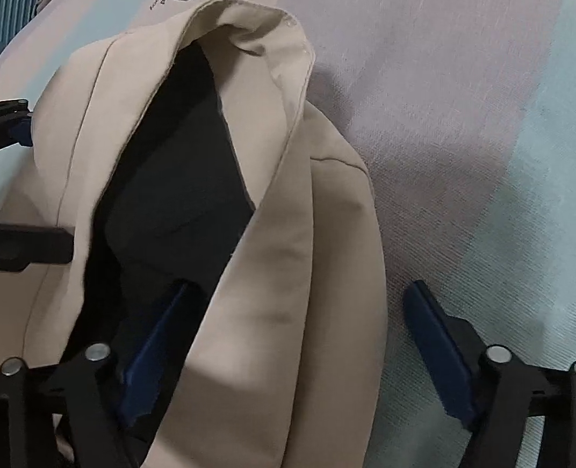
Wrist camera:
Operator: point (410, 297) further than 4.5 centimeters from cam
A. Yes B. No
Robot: A
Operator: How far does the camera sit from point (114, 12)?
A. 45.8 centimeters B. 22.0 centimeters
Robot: B
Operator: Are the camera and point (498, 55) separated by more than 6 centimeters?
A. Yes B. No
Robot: A
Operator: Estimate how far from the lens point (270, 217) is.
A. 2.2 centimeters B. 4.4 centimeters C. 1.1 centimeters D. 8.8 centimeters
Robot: D
